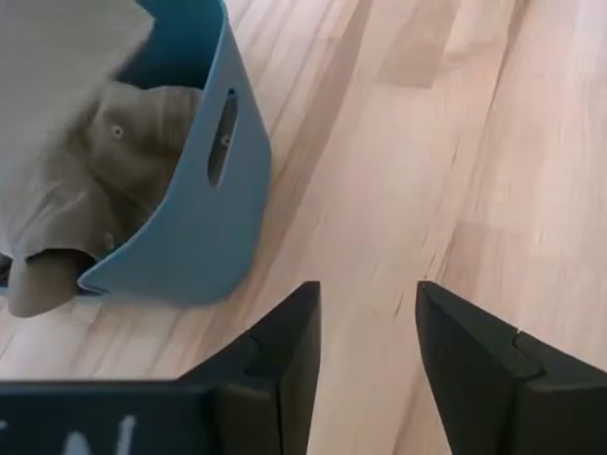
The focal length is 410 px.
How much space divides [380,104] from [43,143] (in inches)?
9.07

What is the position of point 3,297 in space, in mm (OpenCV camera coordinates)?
(-244, 57, 348)

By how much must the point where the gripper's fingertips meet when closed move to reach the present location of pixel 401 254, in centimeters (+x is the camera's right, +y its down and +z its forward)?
(4.7, -0.2, 15.9)

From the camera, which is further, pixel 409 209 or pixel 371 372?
pixel 409 209

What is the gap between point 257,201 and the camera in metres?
0.298

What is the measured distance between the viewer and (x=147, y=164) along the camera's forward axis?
262mm

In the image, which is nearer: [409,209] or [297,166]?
[409,209]

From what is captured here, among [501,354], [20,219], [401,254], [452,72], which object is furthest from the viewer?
[452,72]

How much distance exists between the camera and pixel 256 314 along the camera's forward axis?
280 mm

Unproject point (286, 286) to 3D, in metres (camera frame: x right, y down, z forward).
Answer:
(-0.011, 0.040, 0.282)

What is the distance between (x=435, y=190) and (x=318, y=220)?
0.281 feet

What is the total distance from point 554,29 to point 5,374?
19.52 inches

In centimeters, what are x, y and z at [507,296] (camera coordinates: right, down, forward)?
(12.4, 4.2, 23.8)

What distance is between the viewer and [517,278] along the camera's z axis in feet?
0.788

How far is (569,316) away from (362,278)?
0.124m

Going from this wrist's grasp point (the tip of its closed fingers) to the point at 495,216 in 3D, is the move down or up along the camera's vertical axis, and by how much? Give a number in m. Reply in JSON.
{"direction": "up", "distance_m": 0.027}

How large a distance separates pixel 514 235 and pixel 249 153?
0.592 ft

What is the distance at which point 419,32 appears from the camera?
34.6cm

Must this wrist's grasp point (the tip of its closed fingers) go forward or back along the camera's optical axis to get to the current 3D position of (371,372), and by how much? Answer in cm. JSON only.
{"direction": "forward", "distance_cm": 13.5}

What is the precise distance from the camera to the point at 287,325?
7.9 centimetres

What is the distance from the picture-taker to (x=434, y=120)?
11.97 inches

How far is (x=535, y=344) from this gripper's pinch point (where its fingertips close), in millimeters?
47

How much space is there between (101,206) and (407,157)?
0.668 feet

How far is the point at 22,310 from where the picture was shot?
8.41 inches

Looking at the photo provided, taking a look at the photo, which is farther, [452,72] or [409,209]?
[452,72]

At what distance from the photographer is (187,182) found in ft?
0.652

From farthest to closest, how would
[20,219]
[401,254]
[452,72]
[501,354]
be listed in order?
[452,72] > [401,254] > [20,219] > [501,354]
